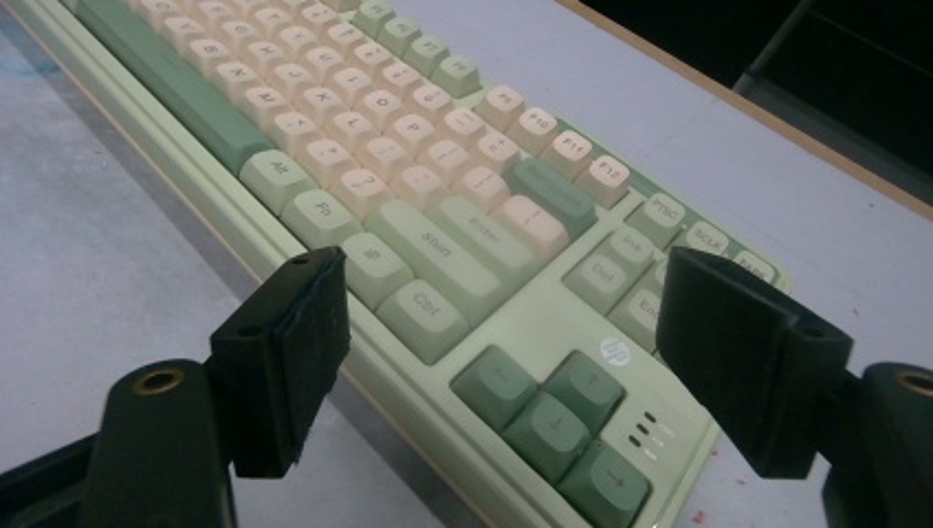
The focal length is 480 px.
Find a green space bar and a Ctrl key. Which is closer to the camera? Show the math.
Green space bar: at (192, 100), depth ~ 17.1 cm
Ctrl key: at (416, 313), depth ~ 13.7 cm
Depths: 13.7 < 17.1
Closer to the camera: Ctrl key
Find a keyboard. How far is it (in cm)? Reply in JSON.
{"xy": [331, 133], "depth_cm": 18.3}
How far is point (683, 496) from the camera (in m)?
0.129
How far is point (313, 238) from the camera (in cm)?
14.9
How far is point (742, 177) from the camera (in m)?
0.308
